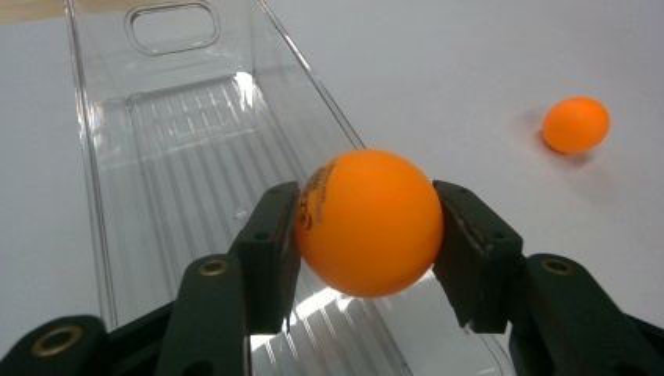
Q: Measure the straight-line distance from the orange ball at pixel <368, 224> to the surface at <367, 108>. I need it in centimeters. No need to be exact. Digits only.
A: 20
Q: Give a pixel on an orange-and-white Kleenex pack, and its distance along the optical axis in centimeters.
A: not found
